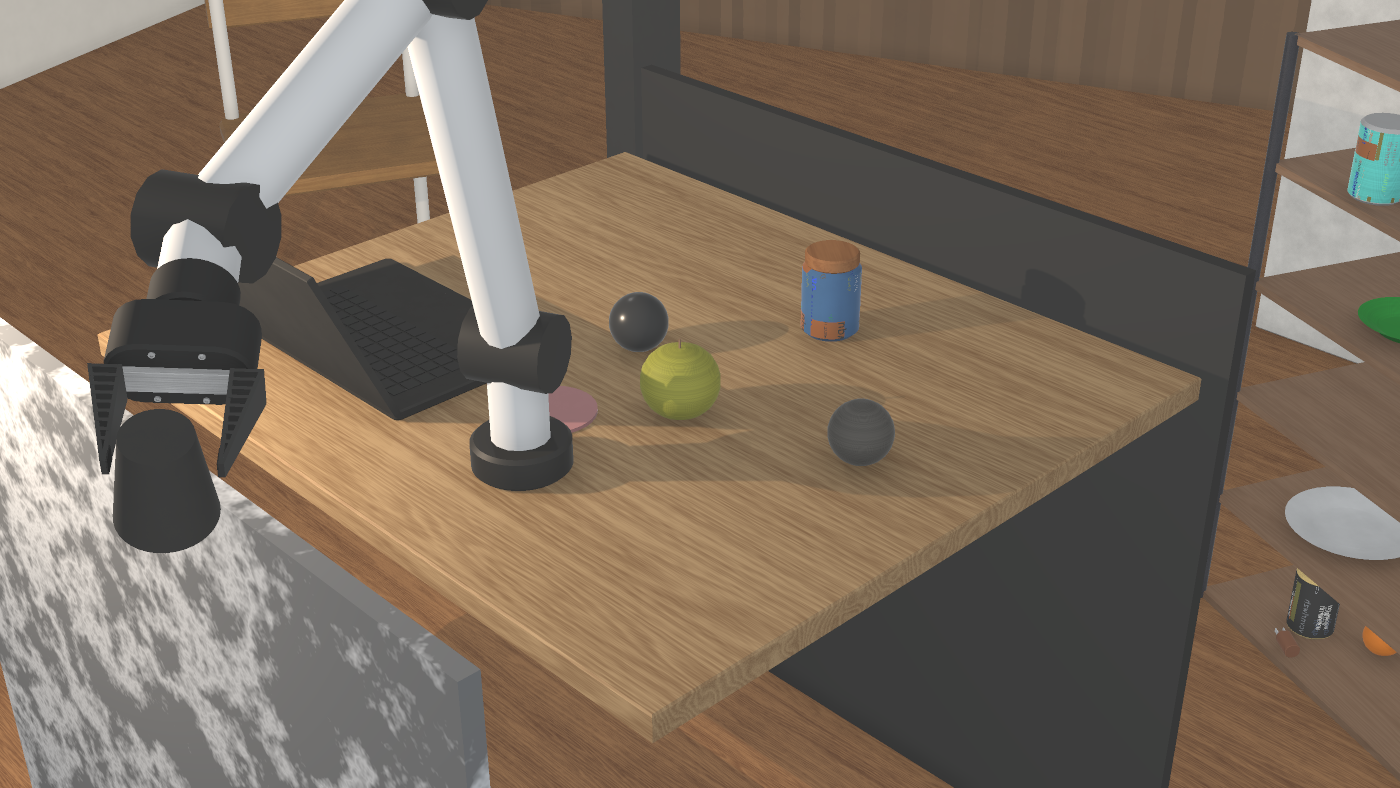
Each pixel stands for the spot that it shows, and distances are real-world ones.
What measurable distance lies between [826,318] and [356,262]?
0.609 meters

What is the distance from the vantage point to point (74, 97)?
506.5 cm

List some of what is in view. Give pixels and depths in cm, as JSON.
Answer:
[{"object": "laptop", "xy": [381, 323], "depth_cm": 196.6}, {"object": "cup", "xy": [162, 484], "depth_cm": 112.7}]

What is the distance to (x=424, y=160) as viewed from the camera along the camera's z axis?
3.380 meters

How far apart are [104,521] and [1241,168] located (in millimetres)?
3614

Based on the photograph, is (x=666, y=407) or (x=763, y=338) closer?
(x=666, y=407)

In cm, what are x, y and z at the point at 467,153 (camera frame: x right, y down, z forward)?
(-19.7, -20.3, 146.3)

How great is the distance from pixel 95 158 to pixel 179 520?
3786 mm

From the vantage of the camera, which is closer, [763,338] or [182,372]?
[182,372]

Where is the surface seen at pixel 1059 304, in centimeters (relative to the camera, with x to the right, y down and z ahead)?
(42.4, -10.6, 204.0)

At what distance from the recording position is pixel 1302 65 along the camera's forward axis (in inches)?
136.18

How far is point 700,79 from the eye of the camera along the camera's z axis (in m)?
5.183

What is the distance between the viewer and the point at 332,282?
206.3 cm

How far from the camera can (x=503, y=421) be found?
65.56 inches

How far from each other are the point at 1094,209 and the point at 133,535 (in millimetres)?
3485

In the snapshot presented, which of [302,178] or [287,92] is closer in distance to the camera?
[287,92]

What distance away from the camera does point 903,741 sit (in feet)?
8.324

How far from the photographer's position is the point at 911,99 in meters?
5.023
